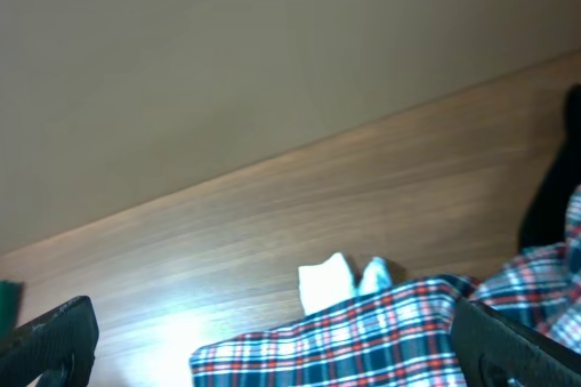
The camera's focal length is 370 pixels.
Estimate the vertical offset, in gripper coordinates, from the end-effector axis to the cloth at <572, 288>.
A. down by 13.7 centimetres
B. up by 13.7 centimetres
A. down by 13.7 centimetres
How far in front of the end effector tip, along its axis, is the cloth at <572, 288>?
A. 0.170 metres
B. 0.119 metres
A. 0.170 metres
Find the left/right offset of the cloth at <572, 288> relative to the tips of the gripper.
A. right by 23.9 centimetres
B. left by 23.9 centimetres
A. right by 23.9 centimetres
